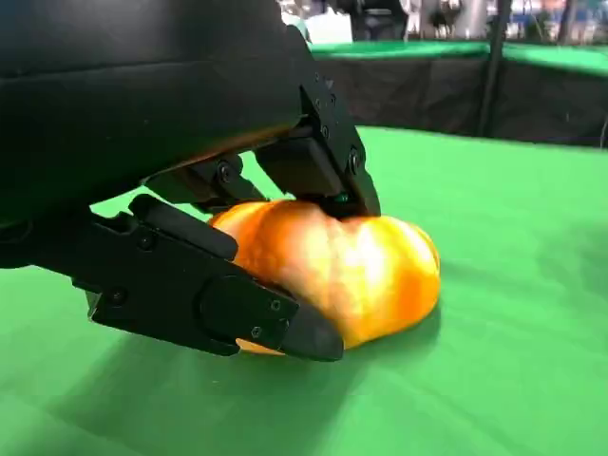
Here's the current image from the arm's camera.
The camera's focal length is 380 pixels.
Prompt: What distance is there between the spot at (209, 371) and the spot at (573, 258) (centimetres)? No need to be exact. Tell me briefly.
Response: roughly 20 cm

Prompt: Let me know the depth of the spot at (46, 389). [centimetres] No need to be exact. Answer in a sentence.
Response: I'd estimate 13 cm.

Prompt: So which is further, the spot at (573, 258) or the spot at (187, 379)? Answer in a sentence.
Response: It would be the spot at (573, 258).

